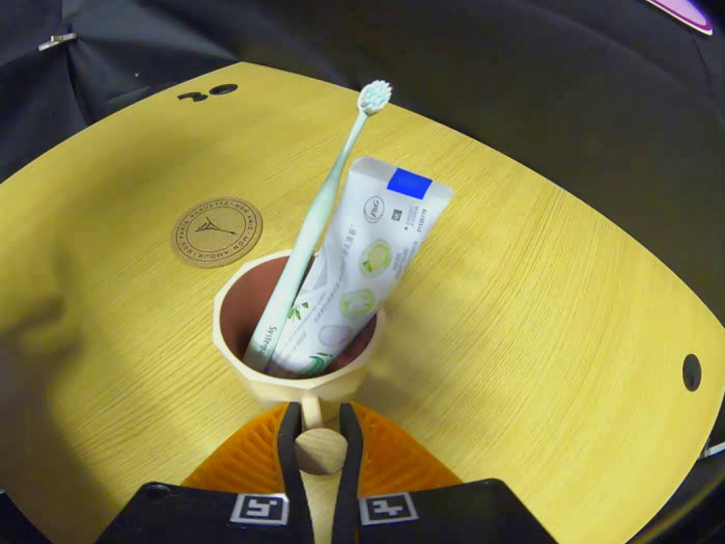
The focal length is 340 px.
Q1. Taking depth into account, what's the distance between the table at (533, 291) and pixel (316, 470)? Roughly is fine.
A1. 10 in

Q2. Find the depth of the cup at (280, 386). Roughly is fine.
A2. 5 in

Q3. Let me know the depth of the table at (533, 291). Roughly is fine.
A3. 11 in

